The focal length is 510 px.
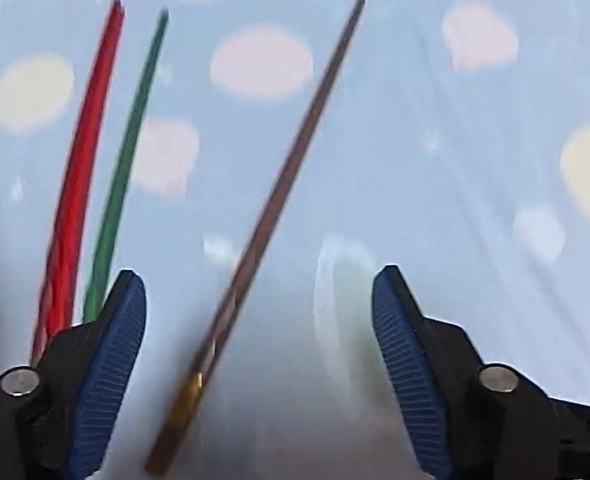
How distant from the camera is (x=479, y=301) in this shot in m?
0.184

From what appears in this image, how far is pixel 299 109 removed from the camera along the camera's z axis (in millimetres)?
221

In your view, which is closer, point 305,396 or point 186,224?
point 305,396

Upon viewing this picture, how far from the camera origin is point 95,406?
0.282 feet

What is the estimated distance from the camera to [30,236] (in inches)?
7.98

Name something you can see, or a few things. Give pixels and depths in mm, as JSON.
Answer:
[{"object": "brown chopstick", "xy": [264, 230], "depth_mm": 200}]

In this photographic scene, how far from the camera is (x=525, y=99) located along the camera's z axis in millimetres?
217

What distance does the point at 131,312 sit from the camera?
0.114 m

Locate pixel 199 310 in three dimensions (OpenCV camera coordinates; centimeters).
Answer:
(-3.5, 2.7, 18.9)

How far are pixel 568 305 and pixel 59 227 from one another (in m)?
0.211

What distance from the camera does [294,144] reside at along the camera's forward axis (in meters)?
0.214

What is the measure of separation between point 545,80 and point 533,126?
3.2 cm

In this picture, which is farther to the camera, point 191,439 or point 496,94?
point 496,94

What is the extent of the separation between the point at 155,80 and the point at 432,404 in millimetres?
202

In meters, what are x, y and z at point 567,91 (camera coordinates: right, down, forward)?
(0.135, -0.067, 0.219)

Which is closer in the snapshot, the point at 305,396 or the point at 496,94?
the point at 305,396

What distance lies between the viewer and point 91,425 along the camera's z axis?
0.272 feet
